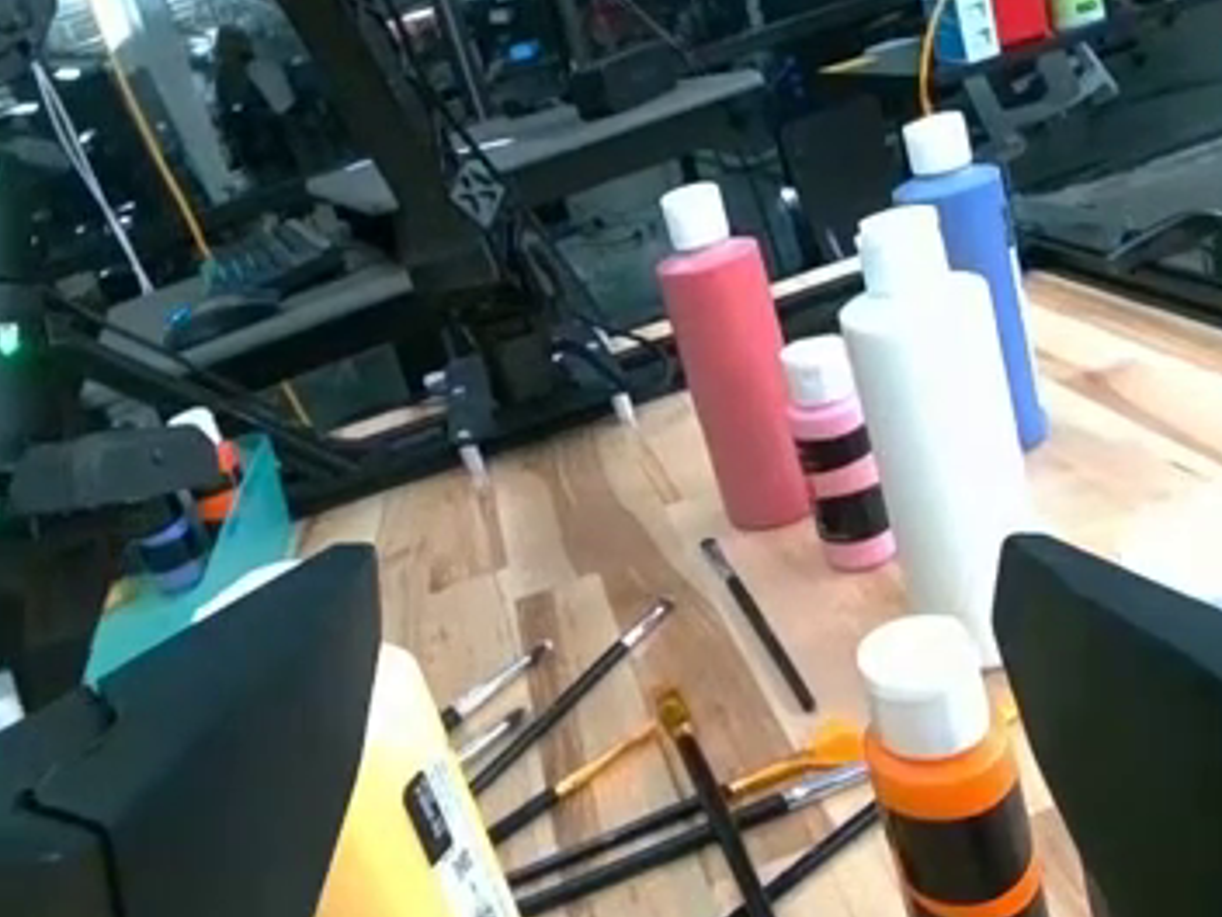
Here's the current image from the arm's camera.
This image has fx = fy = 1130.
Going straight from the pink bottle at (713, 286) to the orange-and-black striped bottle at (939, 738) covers 11.5 inches.
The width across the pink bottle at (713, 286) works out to 1.8 inches.
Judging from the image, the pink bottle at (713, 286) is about 6.7 inches long.
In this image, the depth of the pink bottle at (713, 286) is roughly 20.2 inches.
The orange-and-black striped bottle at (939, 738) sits 9.7 inches from the camera.
